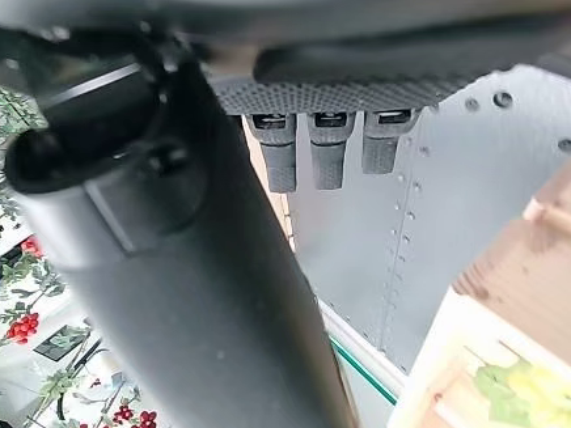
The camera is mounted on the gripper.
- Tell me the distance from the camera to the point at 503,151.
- 269 mm
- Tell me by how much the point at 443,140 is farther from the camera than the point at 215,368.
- 237 mm
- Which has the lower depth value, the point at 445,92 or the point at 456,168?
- the point at 445,92
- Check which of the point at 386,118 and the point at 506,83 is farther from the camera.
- the point at 506,83
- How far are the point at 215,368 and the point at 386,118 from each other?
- 102 mm
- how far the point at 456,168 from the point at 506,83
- 76 mm
